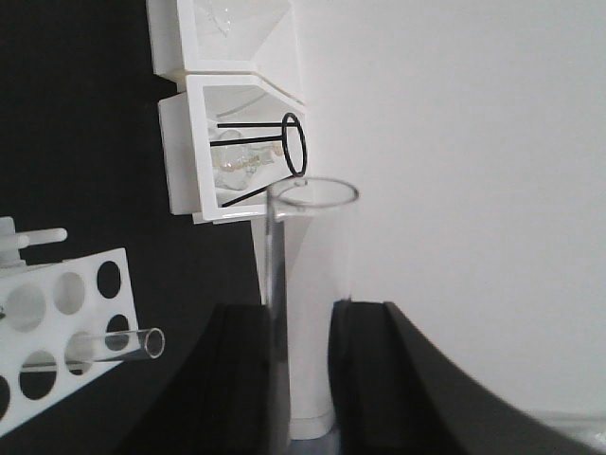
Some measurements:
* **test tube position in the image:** (312,256)
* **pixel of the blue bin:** can't see any blue bin
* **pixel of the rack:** (87,318)
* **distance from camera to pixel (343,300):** 112 mm
